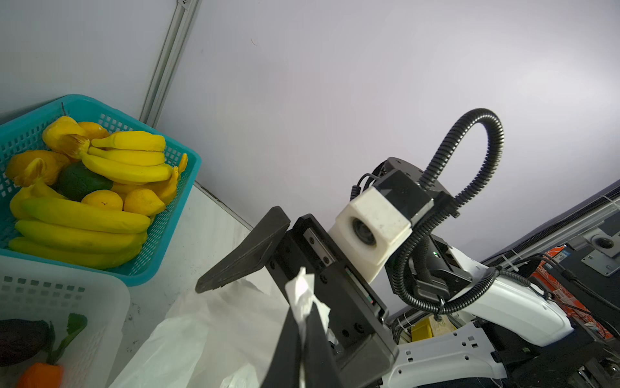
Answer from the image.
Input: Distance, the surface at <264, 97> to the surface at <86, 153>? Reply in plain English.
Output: Measured point to point, the surface at <264, 97> and the surface at <86, 153> are 37.1cm apart.
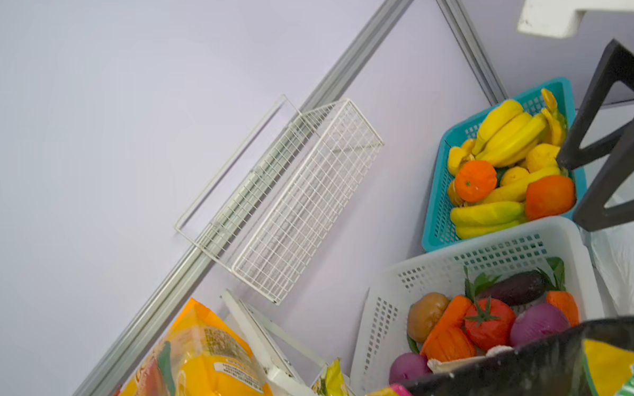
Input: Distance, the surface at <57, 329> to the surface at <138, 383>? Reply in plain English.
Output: Measured point to point, the surface at <57, 329> and the surface at <138, 383> are 21.5cm apart.
